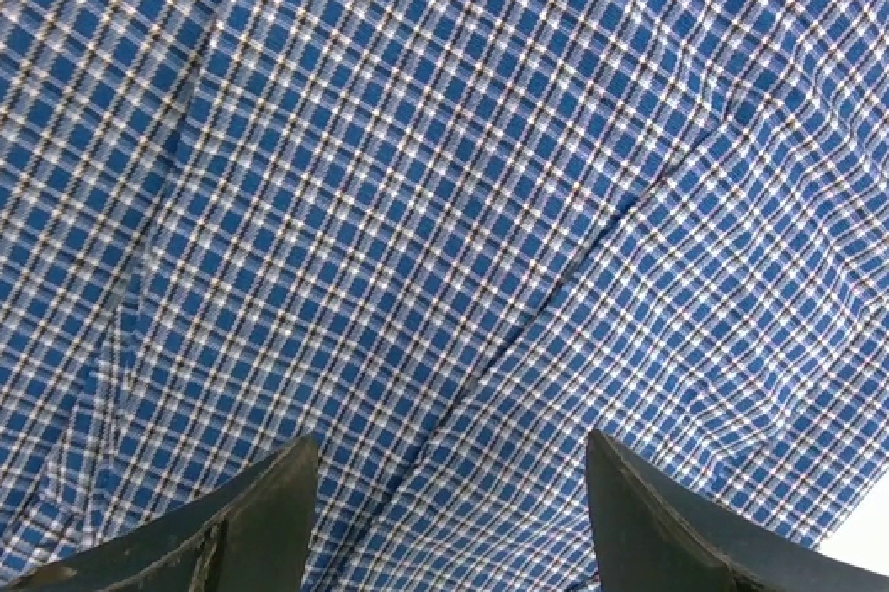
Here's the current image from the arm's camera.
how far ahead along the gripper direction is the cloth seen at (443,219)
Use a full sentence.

Depth-wise, along the approach, the cloth seen at (443,219) lies in front of the fingers by 3.8 cm.

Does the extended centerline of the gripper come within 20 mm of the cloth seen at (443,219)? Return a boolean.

false

